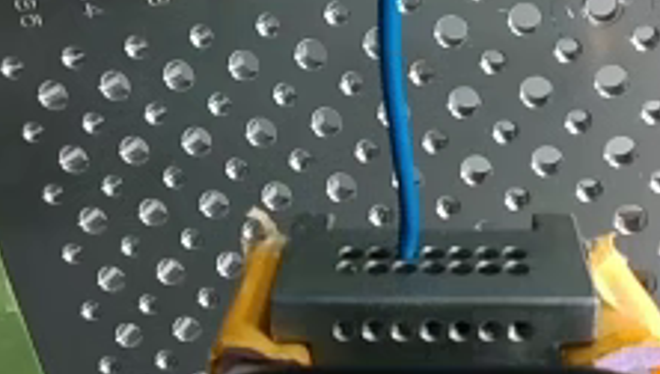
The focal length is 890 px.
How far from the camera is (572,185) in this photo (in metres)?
0.24

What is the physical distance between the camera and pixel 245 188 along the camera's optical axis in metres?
0.27

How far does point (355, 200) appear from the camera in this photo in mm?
261

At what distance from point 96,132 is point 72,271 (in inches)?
1.92

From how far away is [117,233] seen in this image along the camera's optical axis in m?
0.28

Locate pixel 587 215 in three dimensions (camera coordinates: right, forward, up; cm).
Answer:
(7.2, 24.6, -0.8)

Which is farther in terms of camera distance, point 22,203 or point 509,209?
point 22,203

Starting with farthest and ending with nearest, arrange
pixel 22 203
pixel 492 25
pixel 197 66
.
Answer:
pixel 22 203
pixel 197 66
pixel 492 25

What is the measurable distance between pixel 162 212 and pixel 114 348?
52 mm

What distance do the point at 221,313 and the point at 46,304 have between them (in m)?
0.06

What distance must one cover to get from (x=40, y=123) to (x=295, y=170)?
7.9 centimetres

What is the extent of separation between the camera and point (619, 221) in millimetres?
245

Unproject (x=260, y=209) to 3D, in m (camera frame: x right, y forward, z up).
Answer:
(-0.021, 0.269, -0.007)

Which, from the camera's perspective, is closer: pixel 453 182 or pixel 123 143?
pixel 453 182

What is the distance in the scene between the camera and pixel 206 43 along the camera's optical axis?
256mm

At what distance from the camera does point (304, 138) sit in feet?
0.85

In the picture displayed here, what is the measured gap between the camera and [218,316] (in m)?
0.29

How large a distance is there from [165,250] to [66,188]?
3.5 centimetres

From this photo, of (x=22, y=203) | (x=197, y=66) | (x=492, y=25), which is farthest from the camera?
(x=22, y=203)

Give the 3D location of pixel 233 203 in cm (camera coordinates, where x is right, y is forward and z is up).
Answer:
(-2.9, 27.1, -0.5)

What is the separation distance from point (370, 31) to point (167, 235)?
91 millimetres

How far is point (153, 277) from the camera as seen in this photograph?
0.29m

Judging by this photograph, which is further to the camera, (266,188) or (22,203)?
(22,203)
